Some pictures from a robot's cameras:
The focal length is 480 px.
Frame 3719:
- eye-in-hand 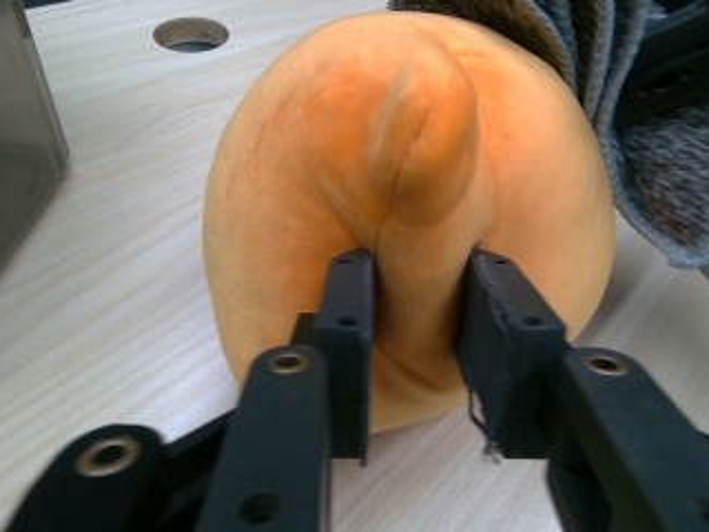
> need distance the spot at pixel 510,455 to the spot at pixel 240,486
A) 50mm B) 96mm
A
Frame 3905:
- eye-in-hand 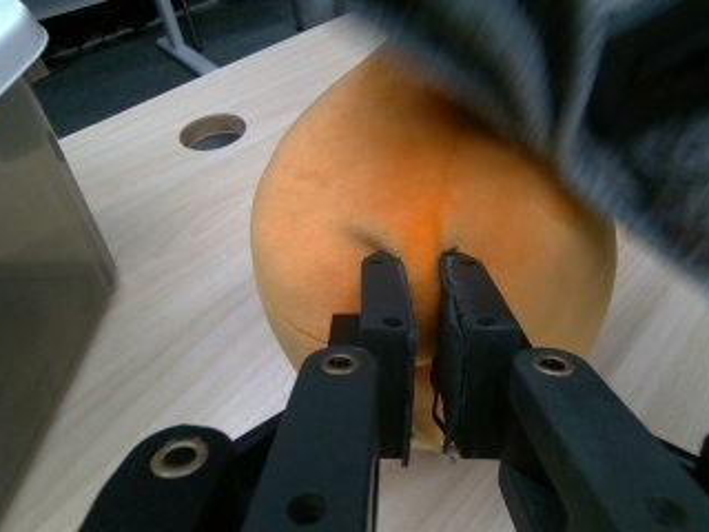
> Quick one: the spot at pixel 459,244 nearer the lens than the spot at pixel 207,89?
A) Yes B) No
A
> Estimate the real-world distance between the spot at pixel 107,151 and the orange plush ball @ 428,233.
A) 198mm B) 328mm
B
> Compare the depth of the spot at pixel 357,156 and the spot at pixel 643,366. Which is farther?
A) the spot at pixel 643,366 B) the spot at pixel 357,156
A
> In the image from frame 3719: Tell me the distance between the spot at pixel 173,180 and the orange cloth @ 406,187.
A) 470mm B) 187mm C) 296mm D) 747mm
B
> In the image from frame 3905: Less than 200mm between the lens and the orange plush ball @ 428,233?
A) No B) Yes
B
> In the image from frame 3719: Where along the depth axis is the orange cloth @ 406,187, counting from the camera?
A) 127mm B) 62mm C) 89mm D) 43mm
C
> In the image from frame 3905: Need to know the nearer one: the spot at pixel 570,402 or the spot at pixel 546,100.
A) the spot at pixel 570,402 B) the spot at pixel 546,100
A
